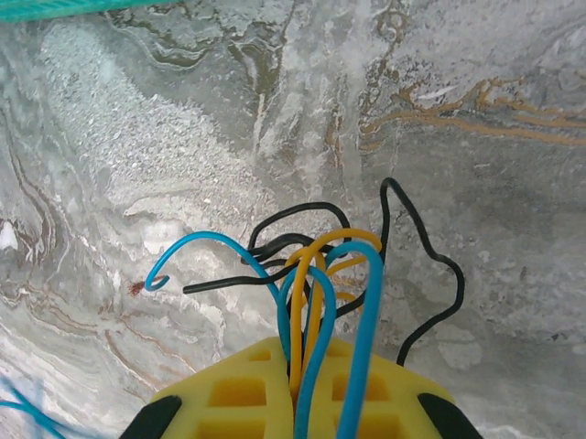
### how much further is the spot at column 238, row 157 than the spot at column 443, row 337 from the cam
~35 mm

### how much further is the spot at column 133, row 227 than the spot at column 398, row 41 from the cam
~55 mm

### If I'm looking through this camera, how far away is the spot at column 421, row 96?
~111 mm

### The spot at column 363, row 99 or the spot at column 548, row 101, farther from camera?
the spot at column 363, row 99

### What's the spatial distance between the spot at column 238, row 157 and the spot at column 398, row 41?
~70 mm

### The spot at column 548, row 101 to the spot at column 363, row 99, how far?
~52 mm

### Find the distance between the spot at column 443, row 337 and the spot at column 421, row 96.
~74 mm

